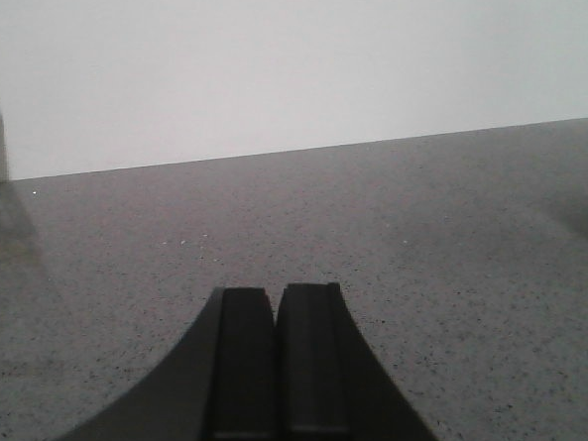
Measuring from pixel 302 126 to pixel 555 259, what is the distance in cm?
38.9

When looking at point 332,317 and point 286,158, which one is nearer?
point 332,317

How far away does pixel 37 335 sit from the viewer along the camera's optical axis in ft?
1.093

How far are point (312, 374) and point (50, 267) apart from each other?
40.2 centimetres

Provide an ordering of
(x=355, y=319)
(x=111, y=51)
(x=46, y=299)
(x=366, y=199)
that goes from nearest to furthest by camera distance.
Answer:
(x=355, y=319) < (x=46, y=299) < (x=366, y=199) < (x=111, y=51)

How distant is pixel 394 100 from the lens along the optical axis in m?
0.677

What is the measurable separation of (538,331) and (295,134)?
0.447 m

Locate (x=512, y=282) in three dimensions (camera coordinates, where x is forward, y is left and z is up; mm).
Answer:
(350, -150, -43)

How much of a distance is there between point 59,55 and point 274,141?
29.8 cm

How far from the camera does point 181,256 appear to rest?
42.4 cm

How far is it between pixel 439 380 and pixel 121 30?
0.555 metres

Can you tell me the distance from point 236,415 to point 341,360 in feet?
0.070

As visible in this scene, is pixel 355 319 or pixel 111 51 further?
pixel 111 51

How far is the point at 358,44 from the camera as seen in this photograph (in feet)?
2.108

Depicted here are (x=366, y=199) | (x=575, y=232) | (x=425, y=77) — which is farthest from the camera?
(x=425, y=77)

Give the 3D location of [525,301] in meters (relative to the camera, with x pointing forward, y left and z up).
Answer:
(0.329, -0.149, -0.052)

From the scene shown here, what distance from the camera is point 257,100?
0.660 m

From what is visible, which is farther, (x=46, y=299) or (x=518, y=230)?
(x=518, y=230)

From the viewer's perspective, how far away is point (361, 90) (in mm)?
668

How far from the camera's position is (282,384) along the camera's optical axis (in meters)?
0.083

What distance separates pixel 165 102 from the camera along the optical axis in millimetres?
650

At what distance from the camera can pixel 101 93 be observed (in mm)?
639

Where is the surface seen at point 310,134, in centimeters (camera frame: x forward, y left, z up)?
(68.6, -2.4, 12.1)
